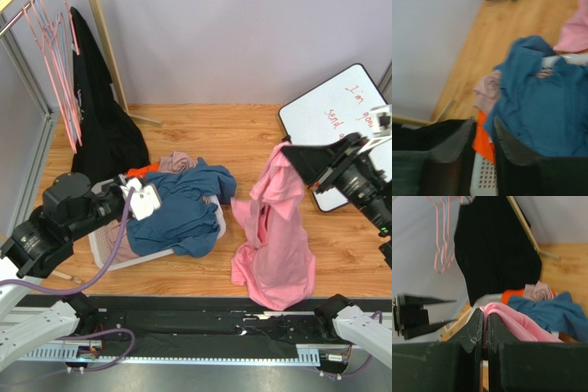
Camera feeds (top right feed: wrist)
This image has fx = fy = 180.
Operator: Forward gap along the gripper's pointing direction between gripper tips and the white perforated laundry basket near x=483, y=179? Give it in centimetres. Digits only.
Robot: 4.0
